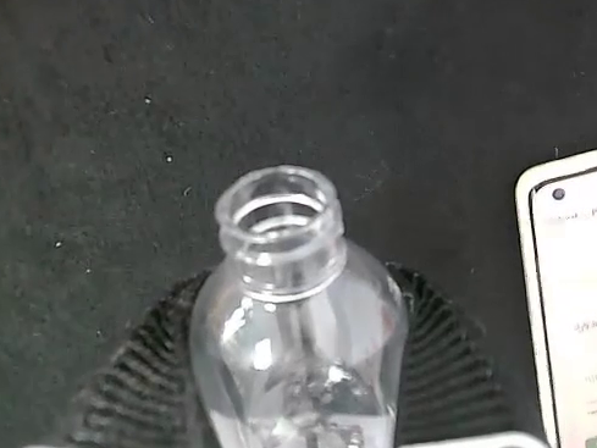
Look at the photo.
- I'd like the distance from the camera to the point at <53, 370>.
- The camera is 21.3 cm from the point at <53, 370>.
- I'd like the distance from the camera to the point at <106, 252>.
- The camera is 20.0 cm from the point at <106, 252>.
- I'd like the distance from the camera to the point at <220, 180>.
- The camera is 19.3 cm from the point at <220, 180>.
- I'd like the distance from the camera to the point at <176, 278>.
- The camera is 20.4 cm from the point at <176, 278>.
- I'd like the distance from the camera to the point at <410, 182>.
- The camera is 19.7 cm from the point at <410, 182>.
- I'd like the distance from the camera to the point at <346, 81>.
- The camera is 18.5 cm from the point at <346, 81>.
